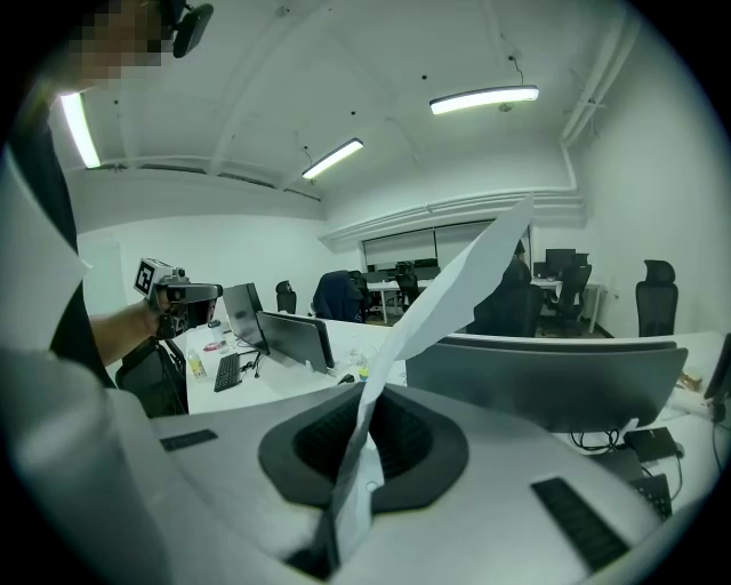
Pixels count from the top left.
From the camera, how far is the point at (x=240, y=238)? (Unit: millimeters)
around 2608 mm
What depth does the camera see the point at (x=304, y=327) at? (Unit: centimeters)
around 72.0 cm
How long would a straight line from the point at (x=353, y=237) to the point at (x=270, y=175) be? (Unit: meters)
around 2.340 m
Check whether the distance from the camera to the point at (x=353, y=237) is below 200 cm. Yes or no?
no
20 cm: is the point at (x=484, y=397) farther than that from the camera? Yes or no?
yes
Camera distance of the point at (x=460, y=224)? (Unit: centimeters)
around 301.0 cm
